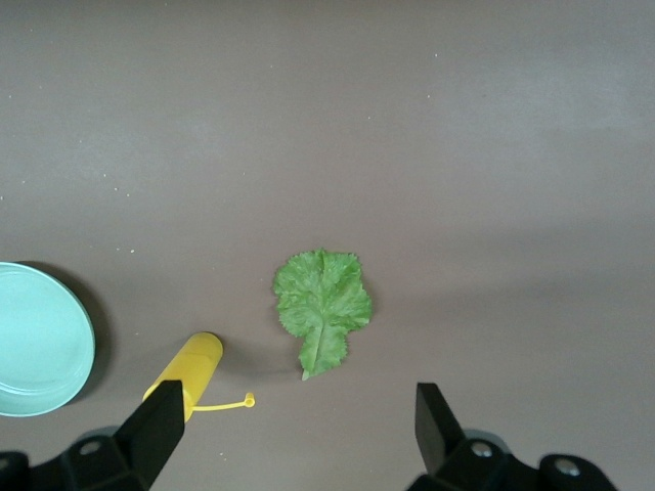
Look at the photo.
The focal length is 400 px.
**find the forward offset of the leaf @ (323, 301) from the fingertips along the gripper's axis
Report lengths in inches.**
12.8 in

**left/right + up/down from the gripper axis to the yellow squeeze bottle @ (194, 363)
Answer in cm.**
left 13.3 cm, then down 9.7 cm

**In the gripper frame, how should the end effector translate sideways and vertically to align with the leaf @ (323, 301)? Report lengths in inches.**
right 0.2 in, then down 1.8 in

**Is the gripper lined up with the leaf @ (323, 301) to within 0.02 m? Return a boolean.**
false

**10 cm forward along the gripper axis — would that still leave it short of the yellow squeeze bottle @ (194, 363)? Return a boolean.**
true

